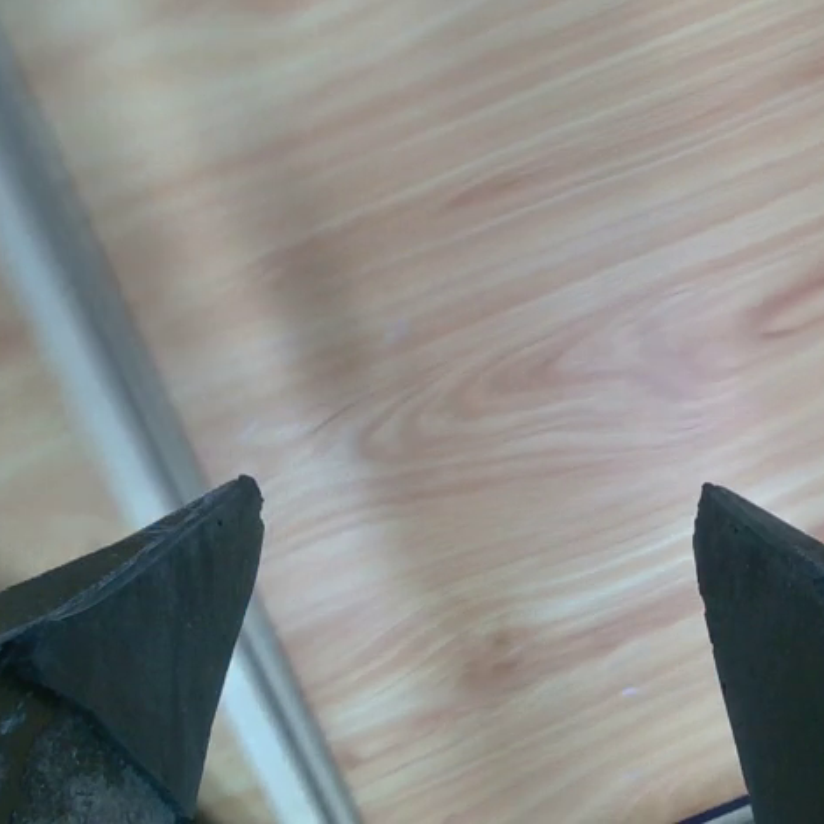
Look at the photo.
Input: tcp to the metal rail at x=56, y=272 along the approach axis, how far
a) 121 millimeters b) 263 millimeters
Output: a
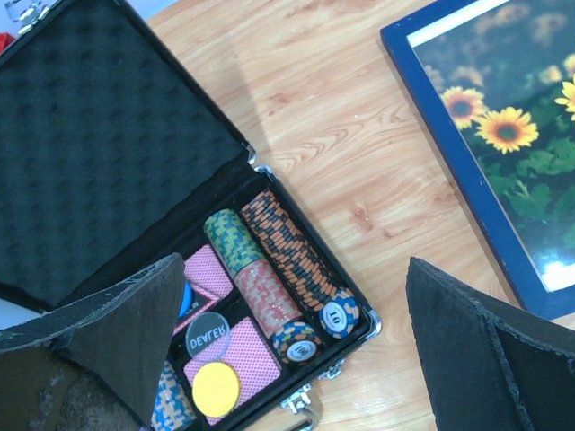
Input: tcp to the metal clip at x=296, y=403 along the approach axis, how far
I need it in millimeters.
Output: 9 millimeters.
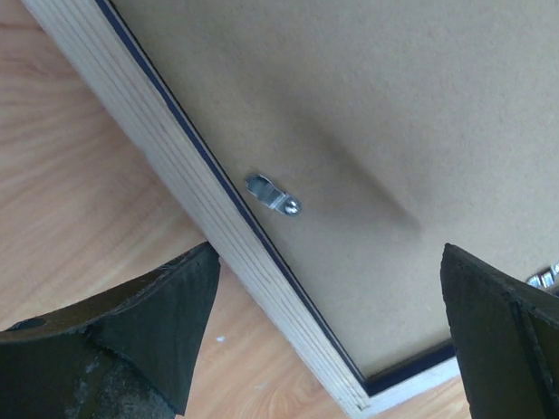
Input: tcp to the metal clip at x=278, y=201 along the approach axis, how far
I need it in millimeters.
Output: 11 millimeters.
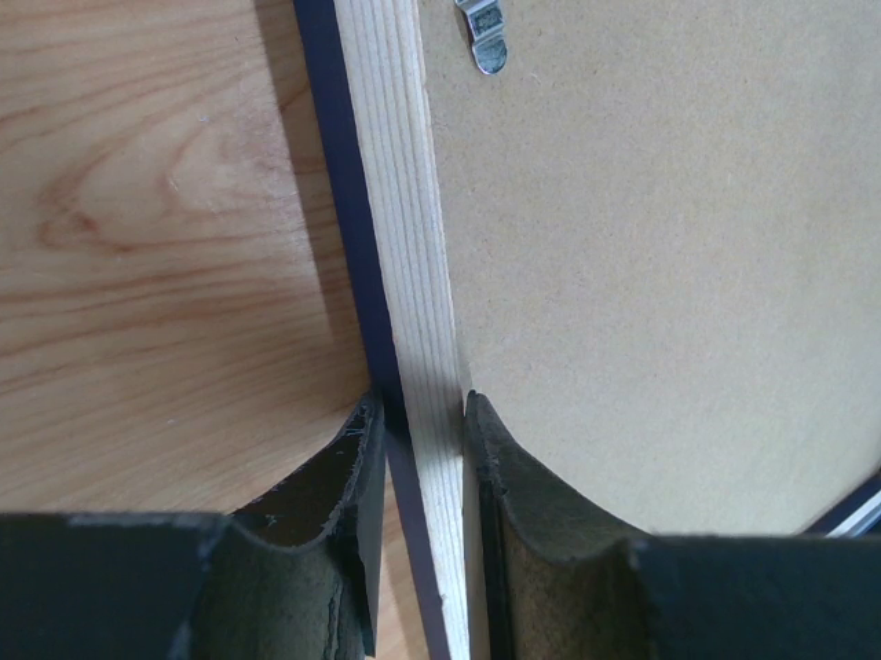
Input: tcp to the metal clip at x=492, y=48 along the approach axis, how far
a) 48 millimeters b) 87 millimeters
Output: a
